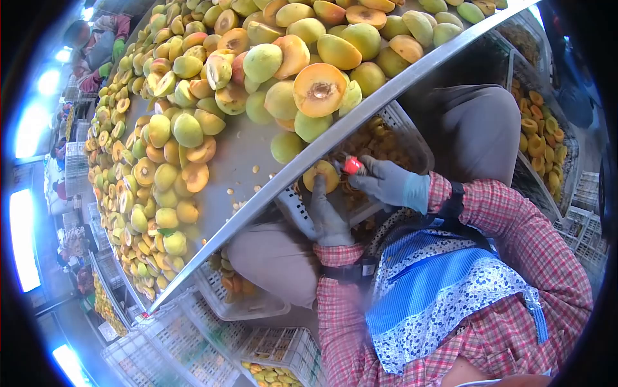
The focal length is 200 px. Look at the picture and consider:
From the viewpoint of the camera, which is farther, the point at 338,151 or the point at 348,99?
the point at 338,151

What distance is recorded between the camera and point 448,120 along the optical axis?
0.969 feet

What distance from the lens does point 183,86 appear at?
0.875 ft

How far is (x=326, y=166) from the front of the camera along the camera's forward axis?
33.4 cm

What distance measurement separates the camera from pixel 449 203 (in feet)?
0.826

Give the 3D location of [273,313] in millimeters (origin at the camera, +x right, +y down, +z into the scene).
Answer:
(-121, 358, 514)

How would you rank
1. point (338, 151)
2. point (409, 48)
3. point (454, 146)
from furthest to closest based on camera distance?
point (338, 151) > point (454, 146) > point (409, 48)

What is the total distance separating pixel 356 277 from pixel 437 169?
283 mm

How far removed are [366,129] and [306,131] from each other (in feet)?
1.025

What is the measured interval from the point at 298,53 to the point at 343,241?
0.295 m

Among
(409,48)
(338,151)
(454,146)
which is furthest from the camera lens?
(338,151)

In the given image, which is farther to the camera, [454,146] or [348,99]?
[454,146]

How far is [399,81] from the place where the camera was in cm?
20.5

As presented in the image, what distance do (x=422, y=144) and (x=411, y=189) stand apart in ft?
0.566

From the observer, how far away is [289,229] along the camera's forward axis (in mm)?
368

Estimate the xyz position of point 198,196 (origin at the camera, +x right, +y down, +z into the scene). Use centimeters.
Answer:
(-23.8, 0.4, 36.2)

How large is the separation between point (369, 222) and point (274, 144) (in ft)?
1.632

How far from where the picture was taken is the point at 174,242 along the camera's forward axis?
353 mm

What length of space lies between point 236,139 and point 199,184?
107 mm

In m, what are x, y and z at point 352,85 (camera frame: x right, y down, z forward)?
(0.049, -0.135, 0.217)

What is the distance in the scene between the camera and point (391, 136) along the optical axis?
47.9 centimetres

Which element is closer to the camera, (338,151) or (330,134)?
(330,134)

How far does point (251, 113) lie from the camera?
27.3cm
